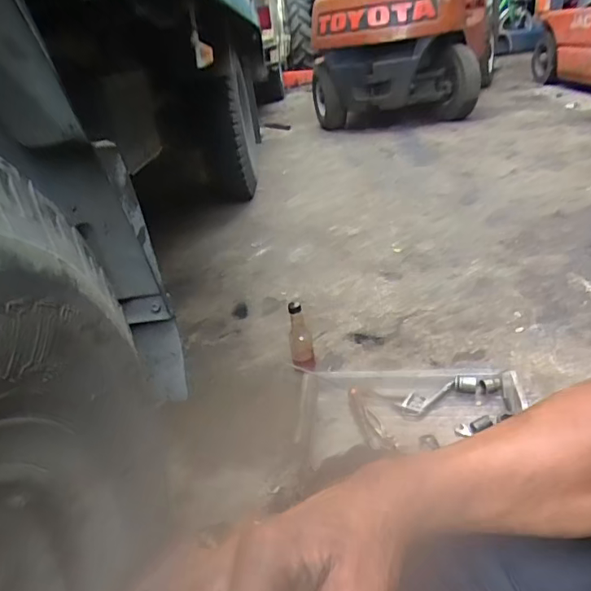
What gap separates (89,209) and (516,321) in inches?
42.09

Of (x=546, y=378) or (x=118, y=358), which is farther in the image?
(x=546, y=378)

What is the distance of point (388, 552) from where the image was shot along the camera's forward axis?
252 millimetres

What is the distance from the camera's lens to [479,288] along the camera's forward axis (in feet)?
4.67

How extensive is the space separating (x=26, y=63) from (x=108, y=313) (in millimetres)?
212

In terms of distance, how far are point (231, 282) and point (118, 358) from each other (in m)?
1.22

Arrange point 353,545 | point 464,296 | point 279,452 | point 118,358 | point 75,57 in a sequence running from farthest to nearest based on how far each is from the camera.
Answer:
point 464,296
point 75,57
point 279,452
point 118,358
point 353,545

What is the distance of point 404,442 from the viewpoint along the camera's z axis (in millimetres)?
958

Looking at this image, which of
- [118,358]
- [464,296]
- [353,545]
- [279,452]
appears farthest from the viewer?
[464,296]

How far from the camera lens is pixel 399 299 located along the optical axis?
1.41 m

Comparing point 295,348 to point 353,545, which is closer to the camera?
point 353,545

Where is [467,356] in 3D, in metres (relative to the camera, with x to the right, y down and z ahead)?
(0.403, 0.144, 1.161)

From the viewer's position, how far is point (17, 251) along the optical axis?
27.4cm

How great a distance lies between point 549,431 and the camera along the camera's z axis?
0.32 metres

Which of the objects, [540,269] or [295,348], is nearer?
[295,348]

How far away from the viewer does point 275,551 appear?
0.23m

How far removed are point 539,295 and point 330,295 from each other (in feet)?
1.87

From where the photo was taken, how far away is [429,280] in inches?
58.44

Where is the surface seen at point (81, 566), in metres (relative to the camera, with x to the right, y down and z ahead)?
(-0.174, 0.220, 0.403)

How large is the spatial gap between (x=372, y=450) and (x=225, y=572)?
74.1 cm

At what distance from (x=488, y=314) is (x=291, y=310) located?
546 mm

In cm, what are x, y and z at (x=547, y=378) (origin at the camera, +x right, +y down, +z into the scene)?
(54.1, 17.7, 106.4)

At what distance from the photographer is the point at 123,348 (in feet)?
1.40
